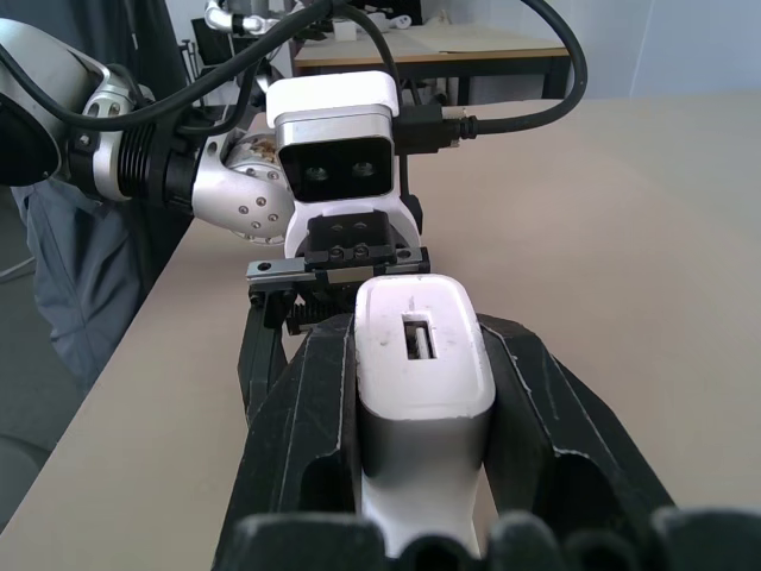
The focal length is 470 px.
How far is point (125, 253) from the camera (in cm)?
81.1
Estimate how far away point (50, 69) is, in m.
0.248
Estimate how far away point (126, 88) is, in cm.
27.1
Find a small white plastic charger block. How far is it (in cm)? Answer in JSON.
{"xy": [363, 88], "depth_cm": 16.1}
